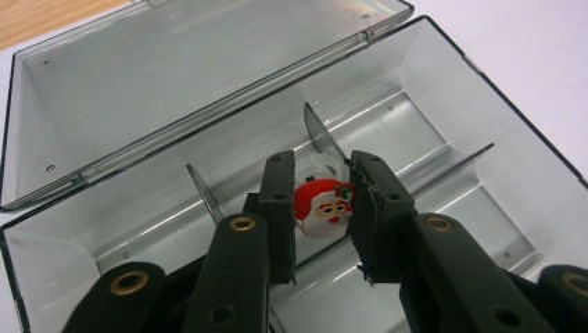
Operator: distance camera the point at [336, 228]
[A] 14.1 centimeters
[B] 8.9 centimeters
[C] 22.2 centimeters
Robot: B
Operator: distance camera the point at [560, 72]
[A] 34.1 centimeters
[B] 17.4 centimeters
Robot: B
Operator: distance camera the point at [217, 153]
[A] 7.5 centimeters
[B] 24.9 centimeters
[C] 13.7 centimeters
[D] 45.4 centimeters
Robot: C
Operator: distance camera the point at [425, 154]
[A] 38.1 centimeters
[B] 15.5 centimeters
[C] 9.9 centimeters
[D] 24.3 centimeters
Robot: B
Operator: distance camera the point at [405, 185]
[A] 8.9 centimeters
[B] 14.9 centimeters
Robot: B
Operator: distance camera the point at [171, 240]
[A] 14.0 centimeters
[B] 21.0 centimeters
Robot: A
